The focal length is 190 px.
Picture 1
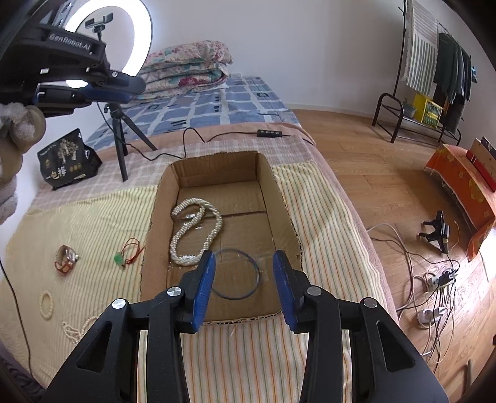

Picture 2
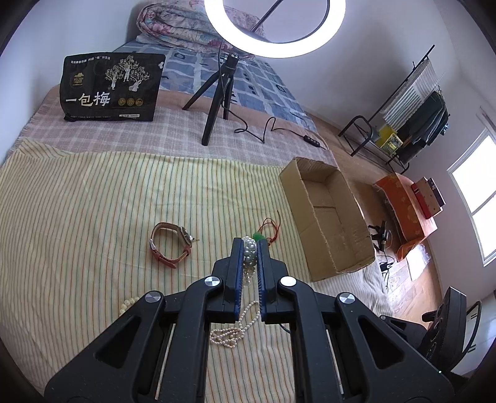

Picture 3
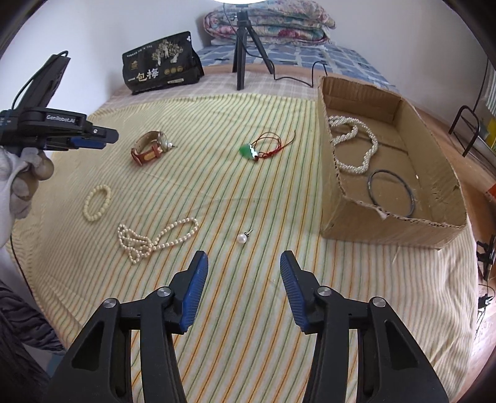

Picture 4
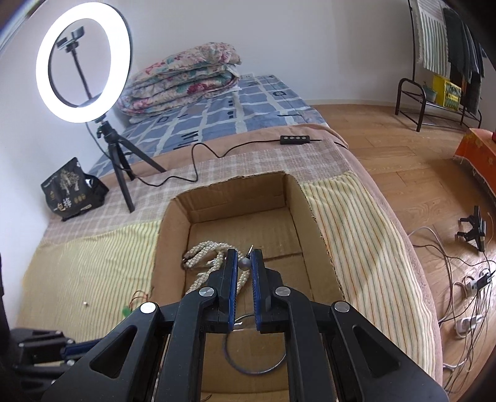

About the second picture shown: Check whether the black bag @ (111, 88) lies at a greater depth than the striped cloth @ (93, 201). yes
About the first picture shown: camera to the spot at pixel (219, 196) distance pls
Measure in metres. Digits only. 0.328
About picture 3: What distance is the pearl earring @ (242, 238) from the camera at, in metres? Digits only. 0.166
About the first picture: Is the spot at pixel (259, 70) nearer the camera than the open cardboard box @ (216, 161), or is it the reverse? open cardboard box @ (216, 161)
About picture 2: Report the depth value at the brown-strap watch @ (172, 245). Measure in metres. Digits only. 0.245
